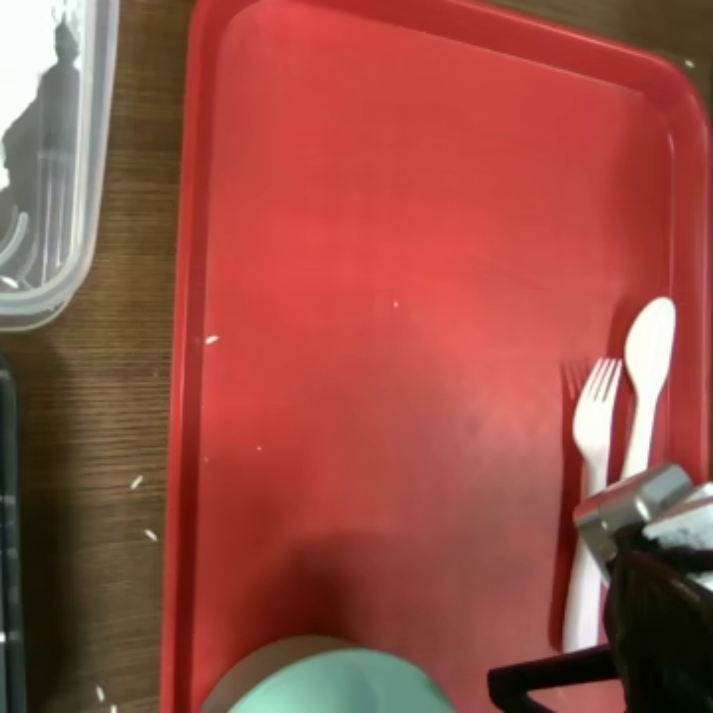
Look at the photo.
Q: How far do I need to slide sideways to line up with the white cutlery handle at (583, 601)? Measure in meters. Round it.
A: right 0.15
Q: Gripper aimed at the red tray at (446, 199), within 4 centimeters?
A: no
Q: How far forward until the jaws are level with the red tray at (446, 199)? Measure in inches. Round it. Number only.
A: 10
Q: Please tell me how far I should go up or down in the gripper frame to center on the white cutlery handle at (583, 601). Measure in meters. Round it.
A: down 0.19
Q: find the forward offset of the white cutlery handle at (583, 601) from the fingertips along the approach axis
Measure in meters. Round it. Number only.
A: 0.17
